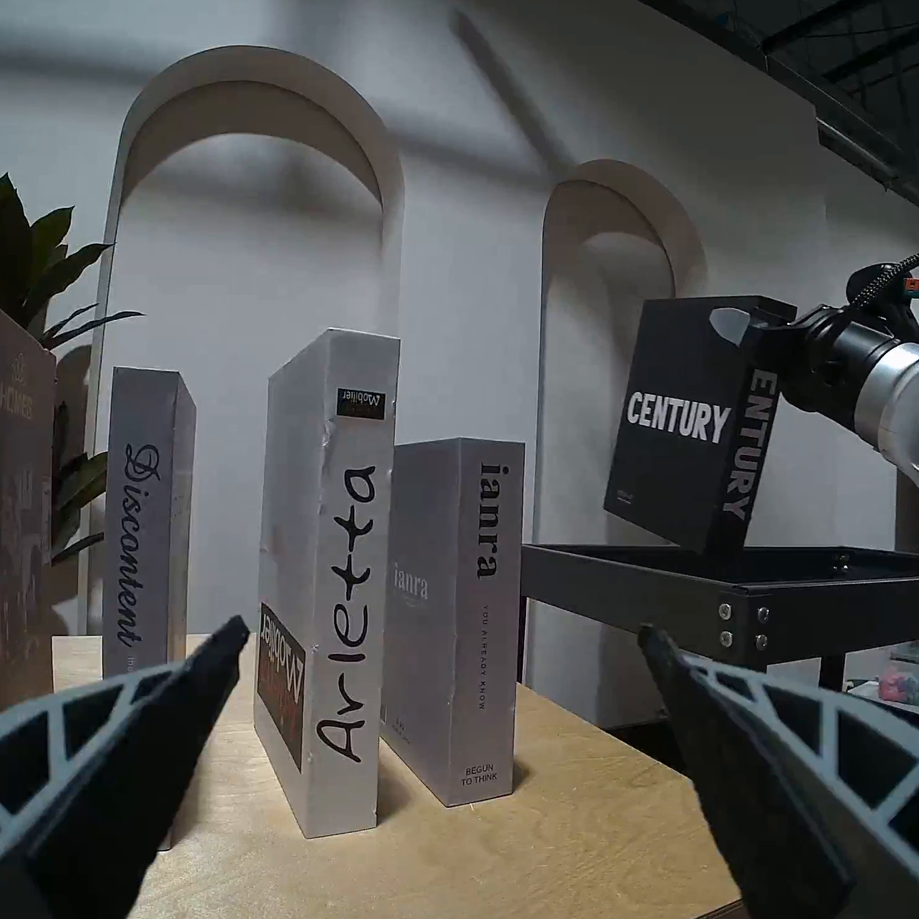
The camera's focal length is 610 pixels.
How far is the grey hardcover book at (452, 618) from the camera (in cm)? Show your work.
Physical size ≈ 22.0 cm
Edge pixels: (445, 803), (459, 439)
Apparent size = √((459 − 445)² + (803 − 439)²) = 364 px
Distance from the camera = focal length × physical size ÷ apparent size = 610 × 22.0 ÷ 364 = 36.9 cm
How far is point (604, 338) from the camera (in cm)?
233.1
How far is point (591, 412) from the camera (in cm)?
230.5
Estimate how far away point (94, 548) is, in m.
1.594
